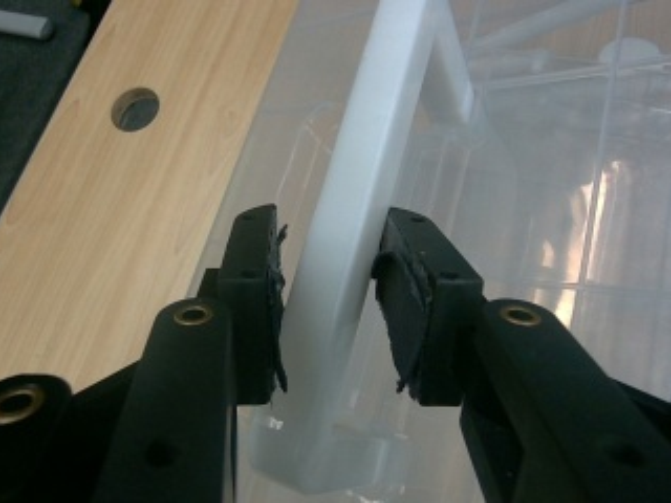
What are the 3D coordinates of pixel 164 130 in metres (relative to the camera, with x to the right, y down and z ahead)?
(-0.158, -0.111, 0.408)

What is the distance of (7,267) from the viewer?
0.380 m

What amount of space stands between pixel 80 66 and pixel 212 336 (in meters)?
0.485

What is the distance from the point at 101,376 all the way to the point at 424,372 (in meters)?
0.339

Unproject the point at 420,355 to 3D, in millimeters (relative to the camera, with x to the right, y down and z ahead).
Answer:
(15, 18, 82)

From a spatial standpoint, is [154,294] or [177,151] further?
[177,151]

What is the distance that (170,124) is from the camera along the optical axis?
0.409 metres

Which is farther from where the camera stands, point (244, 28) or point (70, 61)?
point (70, 61)

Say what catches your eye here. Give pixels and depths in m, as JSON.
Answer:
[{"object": "handle bar", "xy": [355, 229], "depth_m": 0.098}]

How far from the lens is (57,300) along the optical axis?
0.367 metres

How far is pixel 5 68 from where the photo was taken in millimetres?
1291

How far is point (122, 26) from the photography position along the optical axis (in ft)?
1.475

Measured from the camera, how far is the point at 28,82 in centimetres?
126.8

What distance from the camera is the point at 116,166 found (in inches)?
15.78

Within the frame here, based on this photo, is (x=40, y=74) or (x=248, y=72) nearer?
(x=248, y=72)

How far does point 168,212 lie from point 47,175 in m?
0.134

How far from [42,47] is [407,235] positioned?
163.3 cm

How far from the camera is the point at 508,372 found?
0.065 meters
